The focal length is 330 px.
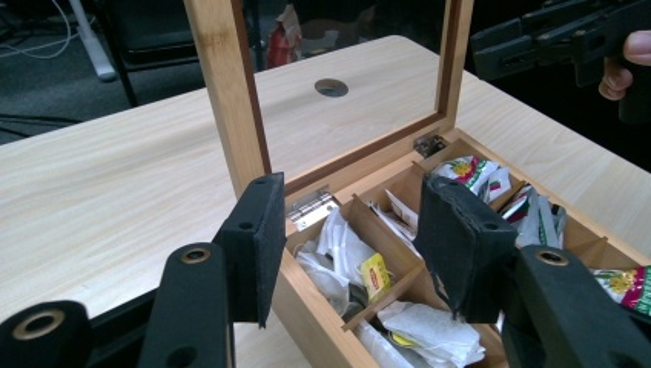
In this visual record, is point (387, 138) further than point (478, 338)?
Yes

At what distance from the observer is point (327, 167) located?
0.804ft

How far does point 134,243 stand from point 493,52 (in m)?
0.330

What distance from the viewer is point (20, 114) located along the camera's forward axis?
1.280 meters

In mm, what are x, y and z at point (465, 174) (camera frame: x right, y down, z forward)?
(130, -9, 308)

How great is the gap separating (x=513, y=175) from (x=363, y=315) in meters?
0.192

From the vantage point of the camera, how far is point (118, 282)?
0.260m

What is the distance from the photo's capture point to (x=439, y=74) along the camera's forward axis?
0.292 m

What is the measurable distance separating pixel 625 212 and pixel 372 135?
33.9 cm

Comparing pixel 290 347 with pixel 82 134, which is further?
pixel 82 134

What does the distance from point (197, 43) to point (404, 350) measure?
200mm

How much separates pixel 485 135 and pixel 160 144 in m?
0.412

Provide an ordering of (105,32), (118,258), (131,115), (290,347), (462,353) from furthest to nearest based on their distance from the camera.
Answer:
(105,32)
(131,115)
(118,258)
(290,347)
(462,353)

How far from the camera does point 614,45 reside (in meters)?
0.218

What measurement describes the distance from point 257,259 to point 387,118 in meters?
0.222

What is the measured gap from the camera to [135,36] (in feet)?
3.090

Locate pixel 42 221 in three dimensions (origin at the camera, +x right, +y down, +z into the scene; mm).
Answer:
(-247, 33, 288)

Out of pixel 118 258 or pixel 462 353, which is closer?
pixel 462 353

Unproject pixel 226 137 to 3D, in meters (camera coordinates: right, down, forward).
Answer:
(-0.054, -0.026, 0.183)

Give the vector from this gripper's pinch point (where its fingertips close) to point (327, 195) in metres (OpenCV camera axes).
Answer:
(-0.008, 0.001, 0.134)

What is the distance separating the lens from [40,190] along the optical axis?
0.309 m

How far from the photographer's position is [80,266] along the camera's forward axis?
0.266m

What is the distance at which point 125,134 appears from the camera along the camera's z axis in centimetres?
37.3

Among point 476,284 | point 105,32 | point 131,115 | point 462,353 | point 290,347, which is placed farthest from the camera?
point 105,32

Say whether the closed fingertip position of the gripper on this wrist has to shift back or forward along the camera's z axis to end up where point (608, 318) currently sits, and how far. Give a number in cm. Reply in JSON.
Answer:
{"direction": "back", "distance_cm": 6.0}

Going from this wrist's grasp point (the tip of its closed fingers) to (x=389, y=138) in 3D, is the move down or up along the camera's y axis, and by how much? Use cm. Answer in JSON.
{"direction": "up", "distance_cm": 4.5}

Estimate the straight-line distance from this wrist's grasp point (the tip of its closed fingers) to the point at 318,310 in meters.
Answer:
0.102
